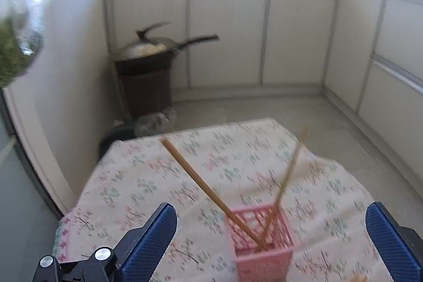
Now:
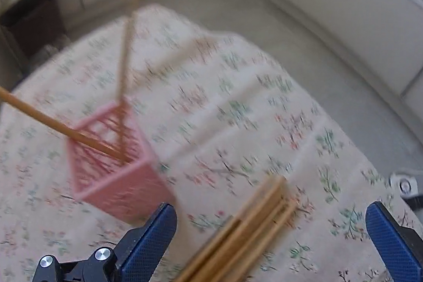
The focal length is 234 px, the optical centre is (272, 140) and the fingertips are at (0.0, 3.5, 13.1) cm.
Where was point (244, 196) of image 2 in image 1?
out of view
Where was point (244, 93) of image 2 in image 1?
[344, 213]
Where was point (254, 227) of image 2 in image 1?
out of view
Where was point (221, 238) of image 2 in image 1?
out of view
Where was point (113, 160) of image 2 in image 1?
[253, 241]
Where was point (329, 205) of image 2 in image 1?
out of view
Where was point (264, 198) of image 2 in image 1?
out of view
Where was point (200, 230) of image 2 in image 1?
out of view
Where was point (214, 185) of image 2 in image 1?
[315, 275]
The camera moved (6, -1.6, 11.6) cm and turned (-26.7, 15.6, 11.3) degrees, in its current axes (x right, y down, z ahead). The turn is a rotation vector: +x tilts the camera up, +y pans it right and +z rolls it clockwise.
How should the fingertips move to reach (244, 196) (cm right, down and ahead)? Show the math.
Match in image 1: out of view, so can't triangulate
Depth ≈ 25.8 cm
Right of the camera ≈ -3.2 cm
Down from the camera ≈ 6.4 cm
Offset = (right, down, depth) - fingertips = (-3.2, 6.4, 25.8) - (0.0, 3.5, 13.1) = (-3.2, 2.9, 12.7) cm
Would closing now pinch that exact spot? no
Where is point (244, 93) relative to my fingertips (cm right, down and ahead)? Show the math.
Match in image 1: (344, 213)
Lens distortion: too large to triangulate
Depth ≈ 32.8 cm
Right of the camera ≈ -4.0 cm
Down from the camera ≈ -6.8 cm
Offset = (right, down, depth) - fingertips = (-4.0, -6.8, 32.8) - (0.0, 3.5, 13.1) = (-4.0, -10.3, 19.7) cm
Would closing now pinch that exact spot? no
